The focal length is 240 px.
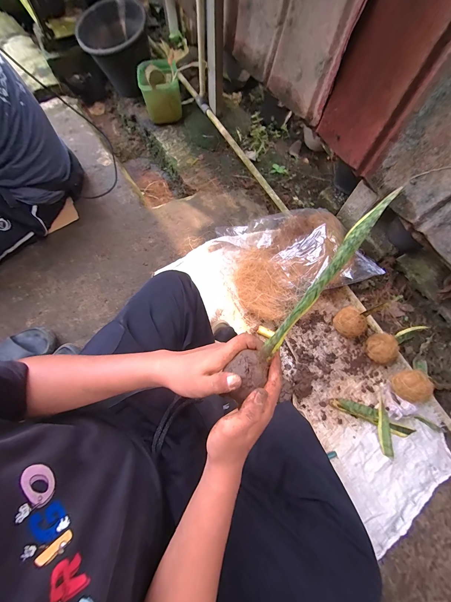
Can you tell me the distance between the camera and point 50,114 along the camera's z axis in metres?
1.046

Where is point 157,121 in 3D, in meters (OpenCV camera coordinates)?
(-0.309, -0.811, 1.088)

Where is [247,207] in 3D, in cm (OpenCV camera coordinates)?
(8.5, -36.0, 92.6)

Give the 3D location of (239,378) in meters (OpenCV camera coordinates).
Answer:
(0.016, 0.089, 0.280)

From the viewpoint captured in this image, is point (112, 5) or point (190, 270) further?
point (112, 5)

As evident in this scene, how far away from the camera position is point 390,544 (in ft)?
1.874

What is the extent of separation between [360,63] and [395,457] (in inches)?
37.73

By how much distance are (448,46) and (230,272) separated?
63.1 cm

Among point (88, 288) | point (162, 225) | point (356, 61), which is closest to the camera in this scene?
point (356, 61)

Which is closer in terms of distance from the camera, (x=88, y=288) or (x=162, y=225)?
(x=88, y=288)

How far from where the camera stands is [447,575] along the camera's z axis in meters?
0.558

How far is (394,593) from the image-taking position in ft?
1.794

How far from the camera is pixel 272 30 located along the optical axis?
2.191 ft

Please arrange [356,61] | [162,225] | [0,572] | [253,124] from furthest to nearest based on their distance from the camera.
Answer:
1. [253,124]
2. [162,225]
3. [356,61]
4. [0,572]

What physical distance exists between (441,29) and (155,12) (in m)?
1.721

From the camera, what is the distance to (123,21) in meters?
1.070

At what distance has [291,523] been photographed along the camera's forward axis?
387mm

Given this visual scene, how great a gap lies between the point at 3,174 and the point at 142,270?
0.427 metres

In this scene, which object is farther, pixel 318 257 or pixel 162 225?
pixel 162 225

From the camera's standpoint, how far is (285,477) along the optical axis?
0.436 meters

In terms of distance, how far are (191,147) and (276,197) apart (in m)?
0.453

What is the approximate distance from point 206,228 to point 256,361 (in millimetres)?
684

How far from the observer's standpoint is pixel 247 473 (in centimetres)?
45.3
